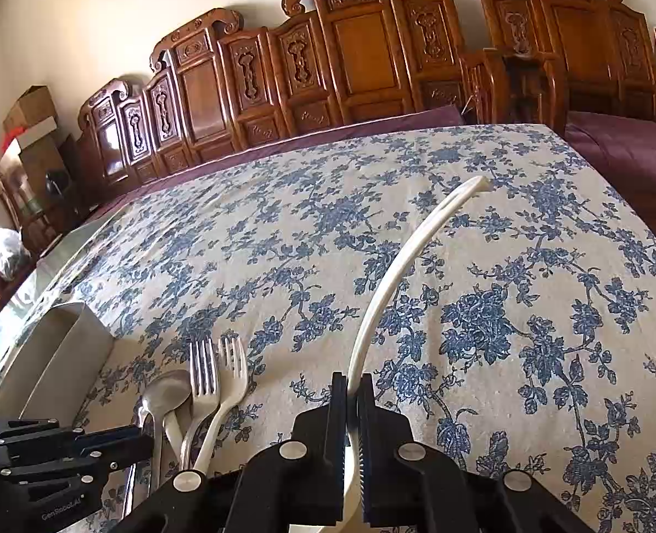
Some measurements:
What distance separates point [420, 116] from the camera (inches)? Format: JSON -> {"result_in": 40.0}
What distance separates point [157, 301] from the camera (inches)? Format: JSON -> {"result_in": 13.5}
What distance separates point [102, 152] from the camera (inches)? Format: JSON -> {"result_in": 62.0}
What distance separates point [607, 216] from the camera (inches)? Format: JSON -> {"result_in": 9.8}
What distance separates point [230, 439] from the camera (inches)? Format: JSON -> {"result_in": 7.3}
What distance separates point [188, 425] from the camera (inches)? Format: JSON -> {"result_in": 7.9}
